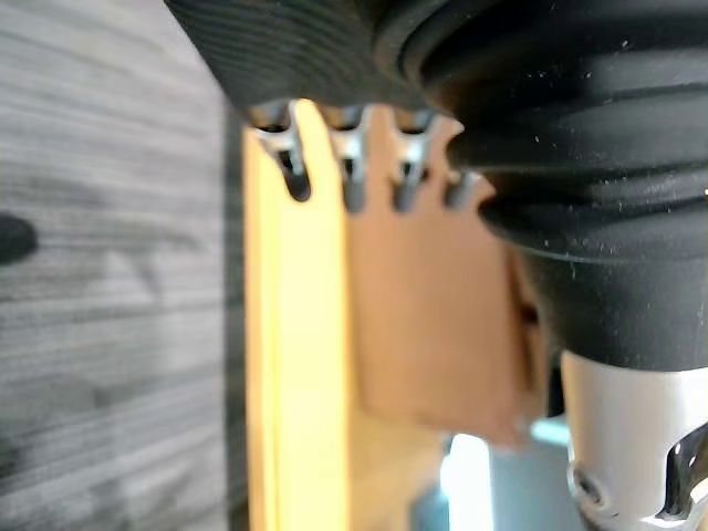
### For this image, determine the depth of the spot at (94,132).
49.1 centimeters

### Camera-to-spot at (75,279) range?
47.3 centimeters

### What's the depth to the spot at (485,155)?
6.0 centimeters

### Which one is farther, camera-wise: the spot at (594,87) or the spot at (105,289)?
the spot at (105,289)

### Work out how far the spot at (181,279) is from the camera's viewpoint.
58.0 centimeters

